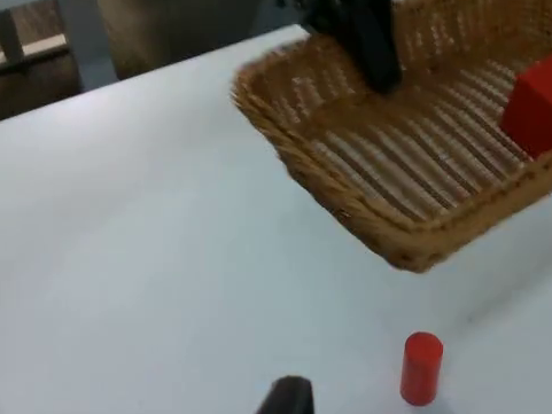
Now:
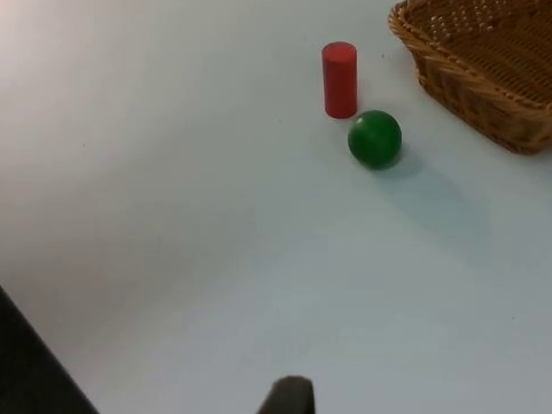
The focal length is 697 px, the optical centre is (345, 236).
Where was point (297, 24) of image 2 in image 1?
[384, 266]
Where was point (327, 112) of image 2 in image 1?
[404, 396]
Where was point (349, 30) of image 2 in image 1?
[437, 282]
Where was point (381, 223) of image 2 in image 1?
out of view
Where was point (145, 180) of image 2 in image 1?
out of view
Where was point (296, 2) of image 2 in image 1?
hidden
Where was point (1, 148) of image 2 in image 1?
[61, 394]
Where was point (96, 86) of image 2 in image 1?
[169, 322]
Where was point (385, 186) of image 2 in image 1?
out of view
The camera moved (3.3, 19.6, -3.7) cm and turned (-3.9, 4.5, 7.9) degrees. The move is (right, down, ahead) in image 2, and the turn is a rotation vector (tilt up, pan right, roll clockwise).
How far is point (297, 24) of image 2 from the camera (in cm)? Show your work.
Same point in image 1: (384, 266)
Lens distortion: small
Corrected for the turn = (384, 266) rotated by (3.9, -4.5, -7.9) degrees = (330, 217)
Parallax in y = 217 - 24 = 193 px
Pixels from centre = 217 - 236 = -19 px
Depth = (focal length · move down - pixels from centre · move ahead) / parallax = (697 · 19.6 - (-19) · (-3.7)) / 193 = (13661.2 - 70.3) / 193 = 13590.9 / 193 = 70.4 cm
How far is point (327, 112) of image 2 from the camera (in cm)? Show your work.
Same point in image 1: (404, 396)
Lens distortion: small
Corrected for the turn = (404, 396) rotated by (3.9, -4.5, -7.9) degrees = (367, 341)
Parallax in y = 341 - 112 = 229 px
Pixels from centre = 341 - 236 = 105 px
Depth = (focal length · move down - pixels from centre · move ahead) / parallax = (697 · 19.6 - 105 · (-3.7)) / 229 = (13661.2 - (-388.5)) / 229 = 14049.7 / 229 = 61.4 cm
